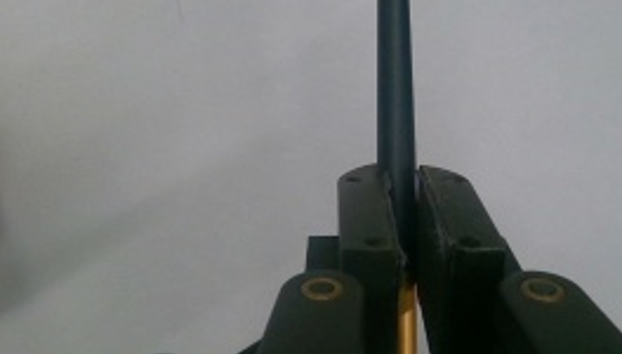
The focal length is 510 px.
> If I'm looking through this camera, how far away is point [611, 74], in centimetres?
around 17.9cm
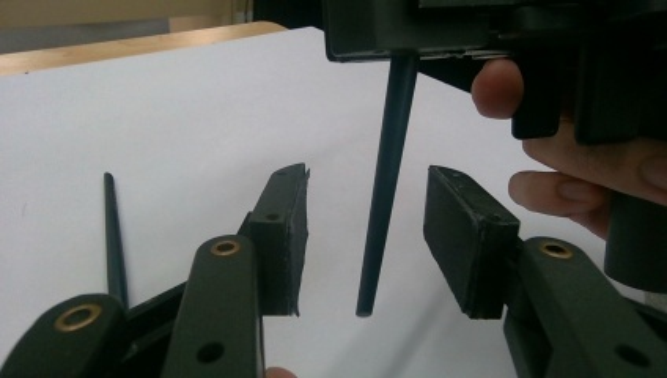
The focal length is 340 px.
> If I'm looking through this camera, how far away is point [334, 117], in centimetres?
around 34.7cm
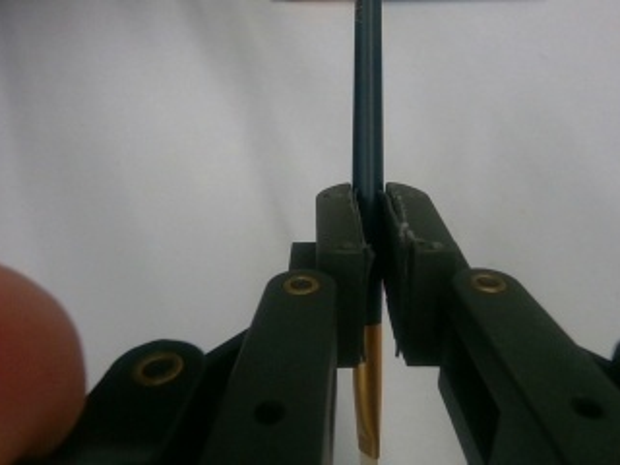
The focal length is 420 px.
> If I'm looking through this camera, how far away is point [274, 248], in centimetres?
around 18.6cm
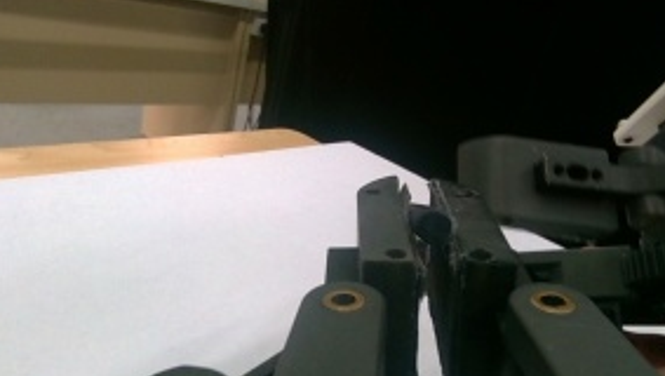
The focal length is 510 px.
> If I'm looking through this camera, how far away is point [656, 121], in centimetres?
around 19.4cm
